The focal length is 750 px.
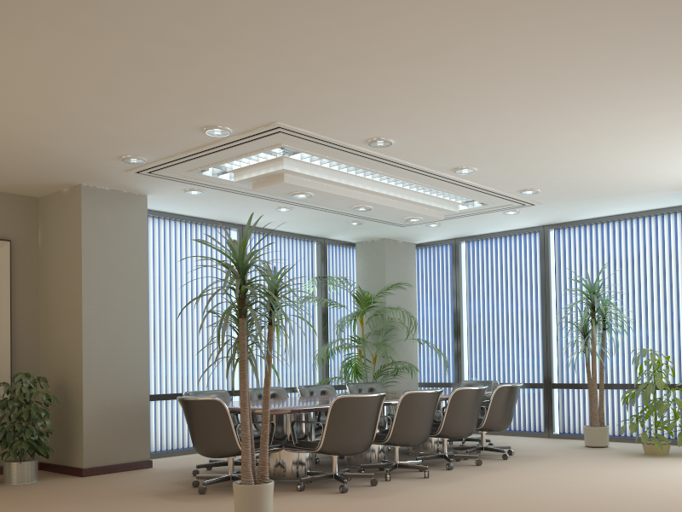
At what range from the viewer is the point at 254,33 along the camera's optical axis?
454 cm

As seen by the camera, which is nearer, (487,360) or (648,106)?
(648,106)

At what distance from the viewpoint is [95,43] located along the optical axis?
183 inches

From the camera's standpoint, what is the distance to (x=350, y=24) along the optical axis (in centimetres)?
443

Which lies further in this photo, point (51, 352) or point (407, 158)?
point (51, 352)

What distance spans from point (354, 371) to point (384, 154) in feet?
16.1

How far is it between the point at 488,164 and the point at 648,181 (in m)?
2.06

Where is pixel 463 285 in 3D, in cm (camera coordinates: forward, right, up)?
(1177, 192, -46)

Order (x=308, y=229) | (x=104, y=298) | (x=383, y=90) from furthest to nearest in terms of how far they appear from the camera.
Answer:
(x=308, y=229), (x=104, y=298), (x=383, y=90)

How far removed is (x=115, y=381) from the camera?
316 inches

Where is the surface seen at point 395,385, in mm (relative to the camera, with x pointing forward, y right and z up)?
(11531, 841, -2003)

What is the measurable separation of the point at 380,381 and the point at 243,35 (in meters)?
7.17

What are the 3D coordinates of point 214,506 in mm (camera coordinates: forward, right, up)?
(5853, -1014, -1993)

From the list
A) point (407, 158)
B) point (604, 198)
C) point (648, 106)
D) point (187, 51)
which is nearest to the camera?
point (187, 51)

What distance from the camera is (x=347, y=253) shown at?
479 inches

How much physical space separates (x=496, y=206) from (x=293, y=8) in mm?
5704

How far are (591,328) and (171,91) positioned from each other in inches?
249

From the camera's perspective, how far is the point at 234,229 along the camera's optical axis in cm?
1047

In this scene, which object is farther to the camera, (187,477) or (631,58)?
(187,477)

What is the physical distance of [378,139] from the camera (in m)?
6.57

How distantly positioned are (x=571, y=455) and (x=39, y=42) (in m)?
6.89

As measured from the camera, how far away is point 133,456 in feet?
26.4

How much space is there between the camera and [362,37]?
15.1ft
